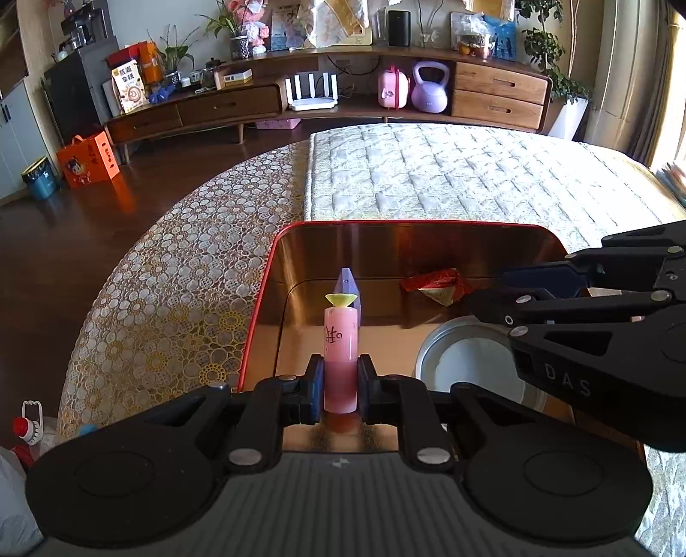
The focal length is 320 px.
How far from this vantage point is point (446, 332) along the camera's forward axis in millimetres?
170

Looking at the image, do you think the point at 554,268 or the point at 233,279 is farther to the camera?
the point at 233,279

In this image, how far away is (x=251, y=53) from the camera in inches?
52.37

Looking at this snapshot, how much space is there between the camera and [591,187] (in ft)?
1.103

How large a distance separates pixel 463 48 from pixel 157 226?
5.409 feet

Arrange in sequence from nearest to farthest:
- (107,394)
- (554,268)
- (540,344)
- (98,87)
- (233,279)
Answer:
(540,344)
(554,268)
(107,394)
(233,279)
(98,87)

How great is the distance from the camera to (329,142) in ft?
1.273

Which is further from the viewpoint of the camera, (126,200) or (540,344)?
(126,200)

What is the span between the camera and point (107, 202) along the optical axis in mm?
1367

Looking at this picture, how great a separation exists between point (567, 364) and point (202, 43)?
2113mm

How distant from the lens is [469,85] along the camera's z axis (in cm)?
121.3

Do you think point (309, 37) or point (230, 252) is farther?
point (309, 37)

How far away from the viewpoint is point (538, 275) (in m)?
0.133

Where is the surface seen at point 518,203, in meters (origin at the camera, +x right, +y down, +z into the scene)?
(0.196, -0.090, 0.304)

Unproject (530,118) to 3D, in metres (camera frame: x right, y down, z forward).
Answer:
(0.976, -0.856, 1.261)

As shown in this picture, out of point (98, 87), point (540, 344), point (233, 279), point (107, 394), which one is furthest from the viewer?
point (98, 87)

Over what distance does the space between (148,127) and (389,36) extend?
1.425 metres

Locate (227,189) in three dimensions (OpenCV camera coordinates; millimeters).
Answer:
(-132, -114, 354)

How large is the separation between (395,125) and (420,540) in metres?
0.463

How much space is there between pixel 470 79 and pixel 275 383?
1614mm

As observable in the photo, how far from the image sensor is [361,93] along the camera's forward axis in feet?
5.144

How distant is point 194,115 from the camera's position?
4.638 ft

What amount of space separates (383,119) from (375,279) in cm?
165.9
